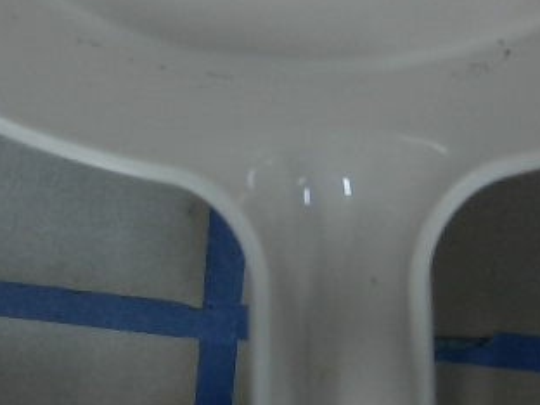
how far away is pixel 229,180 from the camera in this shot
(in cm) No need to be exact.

About 13cm

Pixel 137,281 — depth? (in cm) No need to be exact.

About 21cm

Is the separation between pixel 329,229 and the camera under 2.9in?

No

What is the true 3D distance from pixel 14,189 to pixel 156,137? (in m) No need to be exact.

About 0.08m

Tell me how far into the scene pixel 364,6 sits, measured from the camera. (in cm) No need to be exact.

About 18cm

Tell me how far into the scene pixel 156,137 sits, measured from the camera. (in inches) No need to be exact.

About 5in

